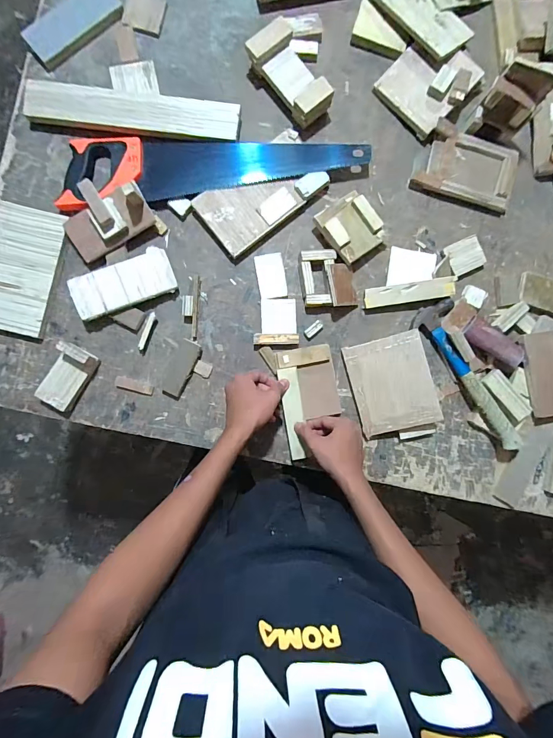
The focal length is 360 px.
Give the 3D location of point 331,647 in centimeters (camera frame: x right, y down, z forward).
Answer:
(4.1, 20.5, 26.8)

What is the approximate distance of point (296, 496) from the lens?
1.749ft

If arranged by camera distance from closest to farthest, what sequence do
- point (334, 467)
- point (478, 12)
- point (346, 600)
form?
point (346, 600), point (334, 467), point (478, 12)

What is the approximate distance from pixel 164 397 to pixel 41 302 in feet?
0.847

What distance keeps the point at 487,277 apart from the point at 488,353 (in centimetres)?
14.3

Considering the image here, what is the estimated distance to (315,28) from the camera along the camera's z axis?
2.144ft

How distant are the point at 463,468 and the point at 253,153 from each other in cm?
67.8

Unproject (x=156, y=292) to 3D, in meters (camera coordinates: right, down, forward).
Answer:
(-0.203, -0.128, 0.610)

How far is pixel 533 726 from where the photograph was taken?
0.909ft

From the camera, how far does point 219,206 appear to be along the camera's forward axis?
0.623m

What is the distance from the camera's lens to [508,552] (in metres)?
1.510

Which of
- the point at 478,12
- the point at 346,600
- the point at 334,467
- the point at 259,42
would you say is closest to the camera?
the point at 346,600

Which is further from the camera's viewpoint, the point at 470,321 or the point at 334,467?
the point at 470,321

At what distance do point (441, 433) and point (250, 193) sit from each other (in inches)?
21.33

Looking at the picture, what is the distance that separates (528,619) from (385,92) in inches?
78.58

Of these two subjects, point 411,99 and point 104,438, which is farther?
point 104,438

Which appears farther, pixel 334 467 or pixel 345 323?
pixel 345 323

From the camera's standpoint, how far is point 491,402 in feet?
2.041

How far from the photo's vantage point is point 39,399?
607 millimetres

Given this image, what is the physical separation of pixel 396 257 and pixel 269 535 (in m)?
0.515

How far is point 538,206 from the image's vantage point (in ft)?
2.227

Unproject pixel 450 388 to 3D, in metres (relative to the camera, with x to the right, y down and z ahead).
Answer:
(0.315, 0.036, 0.655)

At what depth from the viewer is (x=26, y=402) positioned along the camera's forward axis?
2.025 ft
